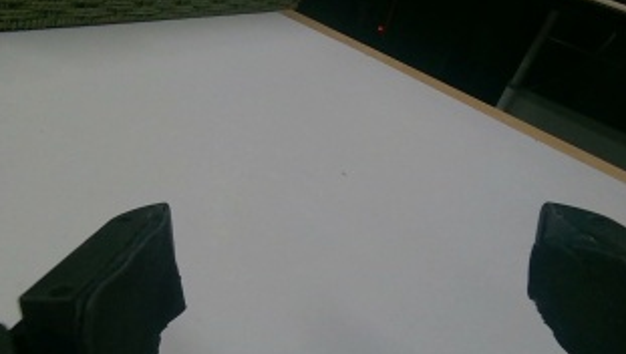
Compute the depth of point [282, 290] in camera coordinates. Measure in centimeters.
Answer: 18.7 cm.
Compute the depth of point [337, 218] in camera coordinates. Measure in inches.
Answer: 9.4 in.
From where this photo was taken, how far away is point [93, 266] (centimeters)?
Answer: 6.8 cm.
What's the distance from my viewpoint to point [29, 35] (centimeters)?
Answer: 32.2 cm.
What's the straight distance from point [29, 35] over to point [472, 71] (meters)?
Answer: 1.609 m.
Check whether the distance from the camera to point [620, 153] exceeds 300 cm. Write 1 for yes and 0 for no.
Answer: 0
